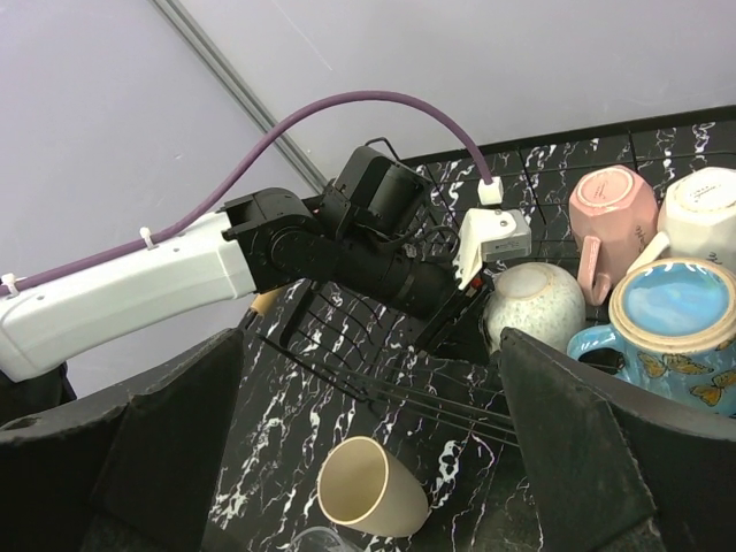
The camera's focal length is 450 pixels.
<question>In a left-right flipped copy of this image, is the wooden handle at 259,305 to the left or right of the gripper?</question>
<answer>right</answer>
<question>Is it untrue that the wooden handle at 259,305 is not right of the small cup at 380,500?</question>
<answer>no</answer>
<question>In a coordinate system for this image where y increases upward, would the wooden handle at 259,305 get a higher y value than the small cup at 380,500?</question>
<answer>yes</answer>
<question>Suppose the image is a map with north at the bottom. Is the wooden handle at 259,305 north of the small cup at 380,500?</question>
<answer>no</answer>
